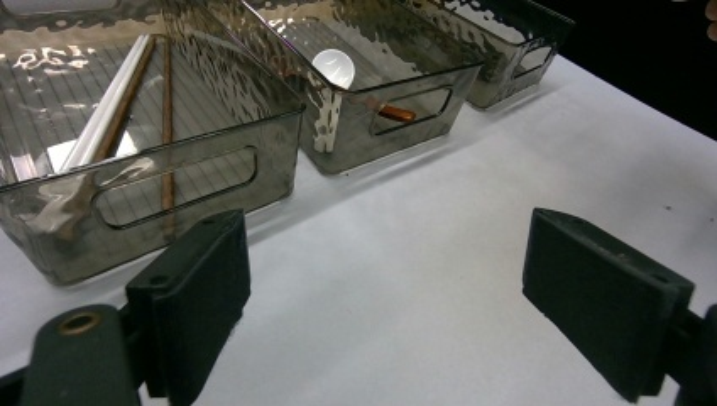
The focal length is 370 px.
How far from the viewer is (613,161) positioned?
0.392 metres

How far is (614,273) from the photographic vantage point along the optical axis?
73 millimetres

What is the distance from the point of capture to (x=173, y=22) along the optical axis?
0.351m

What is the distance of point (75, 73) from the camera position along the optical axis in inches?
12.25

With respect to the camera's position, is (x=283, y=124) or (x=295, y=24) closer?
(x=283, y=124)

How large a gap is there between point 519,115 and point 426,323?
29.6 cm

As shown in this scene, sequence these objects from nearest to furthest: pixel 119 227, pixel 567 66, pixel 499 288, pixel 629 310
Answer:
1. pixel 629 310
2. pixel 119 227
3. pixel 499 288
4. pixel 567 66

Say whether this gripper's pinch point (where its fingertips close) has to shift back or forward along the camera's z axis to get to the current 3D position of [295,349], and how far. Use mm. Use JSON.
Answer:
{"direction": "forward", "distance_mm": 86}

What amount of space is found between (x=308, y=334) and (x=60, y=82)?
29.5 centimetres

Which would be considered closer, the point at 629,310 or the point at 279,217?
the point at 629,310

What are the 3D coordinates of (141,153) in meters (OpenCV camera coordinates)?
(-0.099, -0.023, 0.167)

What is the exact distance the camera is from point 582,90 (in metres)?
0.500

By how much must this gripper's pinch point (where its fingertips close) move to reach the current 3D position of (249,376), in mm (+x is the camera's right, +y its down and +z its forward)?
(-65, 80, 72)

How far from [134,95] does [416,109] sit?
24.3cm

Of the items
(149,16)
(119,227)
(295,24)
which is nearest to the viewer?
(119,227)

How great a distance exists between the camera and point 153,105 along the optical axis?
0.303 m

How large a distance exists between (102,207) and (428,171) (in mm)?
242

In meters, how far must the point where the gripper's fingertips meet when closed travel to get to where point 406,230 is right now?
0.160

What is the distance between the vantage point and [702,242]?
331 mm

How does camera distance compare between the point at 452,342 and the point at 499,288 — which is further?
the point at 499,288

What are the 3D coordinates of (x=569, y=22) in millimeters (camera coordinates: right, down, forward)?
(247, -212, 427)

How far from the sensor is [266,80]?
24.5 centimetres

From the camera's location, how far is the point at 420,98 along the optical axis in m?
0.320

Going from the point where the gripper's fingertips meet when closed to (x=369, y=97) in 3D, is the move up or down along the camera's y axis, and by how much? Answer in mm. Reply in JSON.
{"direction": "up", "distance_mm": 78}

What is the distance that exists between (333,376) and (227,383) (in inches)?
2.12

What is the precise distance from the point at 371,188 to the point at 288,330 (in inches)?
5.12

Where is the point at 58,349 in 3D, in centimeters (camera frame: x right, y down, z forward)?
(-4.5, 2.2, 5.4)
